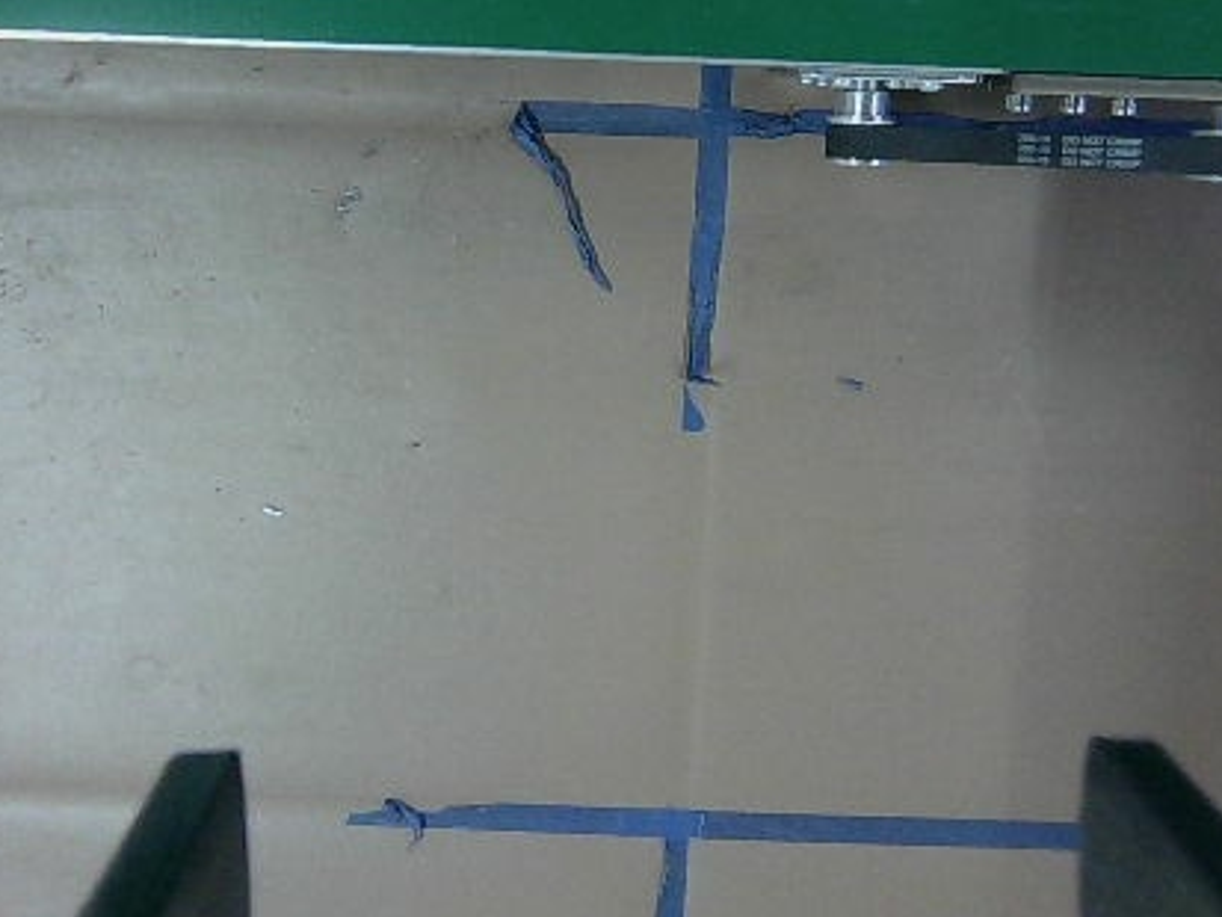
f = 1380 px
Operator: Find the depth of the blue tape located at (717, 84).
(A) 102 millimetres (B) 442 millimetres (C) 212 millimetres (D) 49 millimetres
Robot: B
